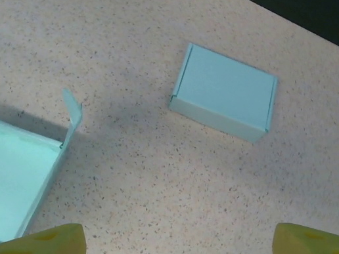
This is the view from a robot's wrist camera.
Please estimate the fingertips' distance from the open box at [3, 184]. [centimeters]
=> 31.4 cm.
